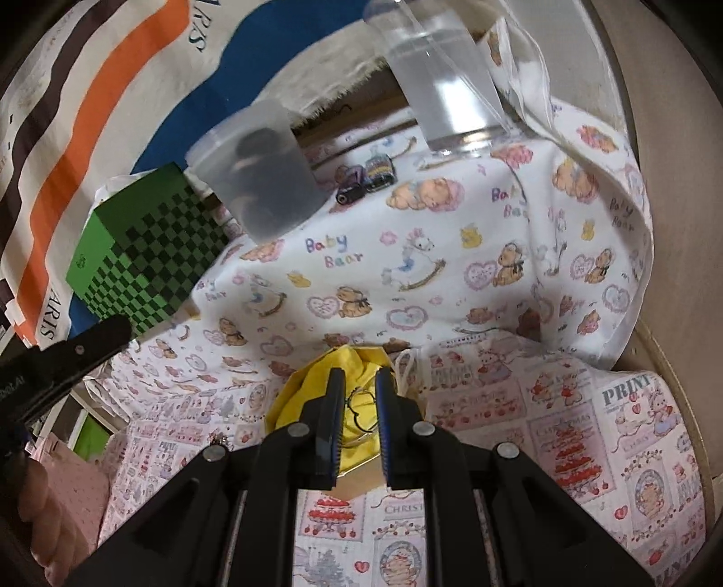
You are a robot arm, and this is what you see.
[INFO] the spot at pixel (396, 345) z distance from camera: 25.7 cm
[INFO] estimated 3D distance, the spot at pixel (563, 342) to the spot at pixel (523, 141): 20.7 cm
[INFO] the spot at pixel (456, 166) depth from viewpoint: 15.4 cm
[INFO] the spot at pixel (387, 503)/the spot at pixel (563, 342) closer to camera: the spot at pixel (387, 503)
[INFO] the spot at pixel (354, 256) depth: 19.0 cm
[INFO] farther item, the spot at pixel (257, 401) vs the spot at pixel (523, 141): the spot at pixel (257, 401)
